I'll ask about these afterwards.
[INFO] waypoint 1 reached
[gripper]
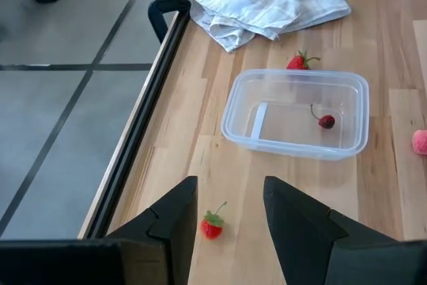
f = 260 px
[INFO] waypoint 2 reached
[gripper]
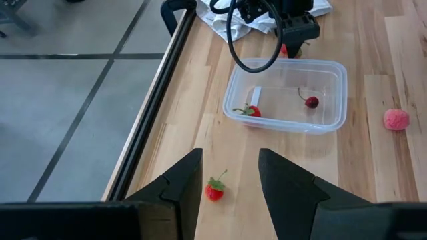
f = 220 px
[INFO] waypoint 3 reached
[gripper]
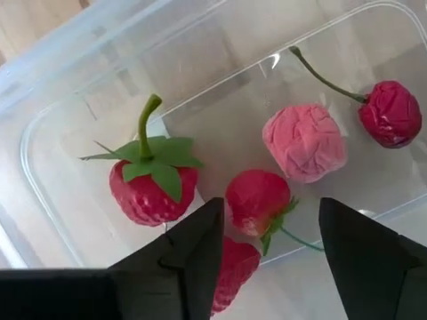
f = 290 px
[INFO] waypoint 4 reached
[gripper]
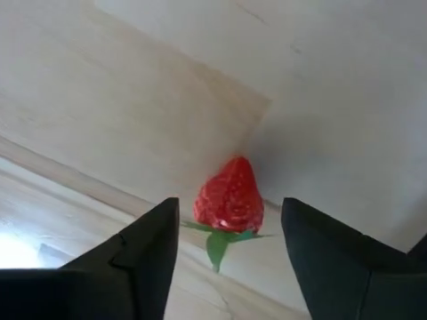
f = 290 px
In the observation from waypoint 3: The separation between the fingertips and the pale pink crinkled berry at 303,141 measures 0.029 metres.
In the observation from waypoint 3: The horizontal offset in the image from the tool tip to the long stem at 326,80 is 0.020 metres to the right.
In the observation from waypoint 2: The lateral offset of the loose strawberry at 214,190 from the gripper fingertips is 0.011 metres to the left.
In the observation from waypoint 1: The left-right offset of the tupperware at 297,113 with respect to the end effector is 0.115 metres to the right.
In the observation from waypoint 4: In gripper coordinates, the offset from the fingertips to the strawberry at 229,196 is 0.002 metres to the left, 0.001 metres up and 0.013 metres forward.
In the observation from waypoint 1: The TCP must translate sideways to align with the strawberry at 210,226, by 0.013 metres to the left.
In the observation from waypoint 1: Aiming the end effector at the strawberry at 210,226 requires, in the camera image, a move down.
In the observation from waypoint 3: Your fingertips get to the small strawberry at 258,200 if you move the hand 0.007 metres to the left, 0.005 metres up and 0.001 metres forward.
